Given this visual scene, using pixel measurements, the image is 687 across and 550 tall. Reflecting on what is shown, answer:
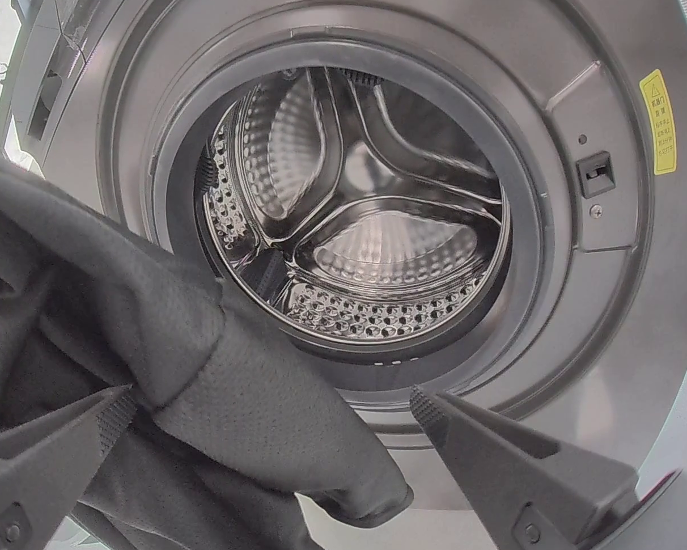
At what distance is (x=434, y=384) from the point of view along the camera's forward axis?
0.260 meters

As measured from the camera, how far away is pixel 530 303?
0.633 feet

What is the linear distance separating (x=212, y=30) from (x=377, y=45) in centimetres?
11.0

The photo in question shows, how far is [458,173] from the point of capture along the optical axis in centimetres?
43.6

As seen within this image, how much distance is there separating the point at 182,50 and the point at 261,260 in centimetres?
42.2

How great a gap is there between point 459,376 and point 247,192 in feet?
1.542

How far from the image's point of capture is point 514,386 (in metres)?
0.239

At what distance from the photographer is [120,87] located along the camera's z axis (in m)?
0.165

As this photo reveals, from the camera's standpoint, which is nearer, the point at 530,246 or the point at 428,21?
the point at 428,21

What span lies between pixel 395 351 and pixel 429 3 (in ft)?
1.014

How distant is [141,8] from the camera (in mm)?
122

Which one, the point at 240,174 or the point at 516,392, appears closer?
the point at 516,392

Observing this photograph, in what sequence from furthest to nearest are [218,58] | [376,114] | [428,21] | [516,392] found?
[376,114]
[516,392]
[218,58]
[428,21]

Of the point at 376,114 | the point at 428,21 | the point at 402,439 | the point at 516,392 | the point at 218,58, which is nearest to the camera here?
the point at 428,21

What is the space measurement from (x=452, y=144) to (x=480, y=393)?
1.105ft

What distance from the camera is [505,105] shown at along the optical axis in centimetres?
13.8

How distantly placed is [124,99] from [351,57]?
0.193 metres

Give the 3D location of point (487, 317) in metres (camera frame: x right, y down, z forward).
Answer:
(0.124, 0.038, 0.252)

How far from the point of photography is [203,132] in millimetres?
198

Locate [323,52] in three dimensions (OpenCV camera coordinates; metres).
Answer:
(-0.005, -0.121, 0.135)

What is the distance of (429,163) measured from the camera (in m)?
0.432

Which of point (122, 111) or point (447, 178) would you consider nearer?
point (122, 111)

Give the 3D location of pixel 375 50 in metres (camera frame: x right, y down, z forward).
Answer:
(0.023, -0.115, 0.131)
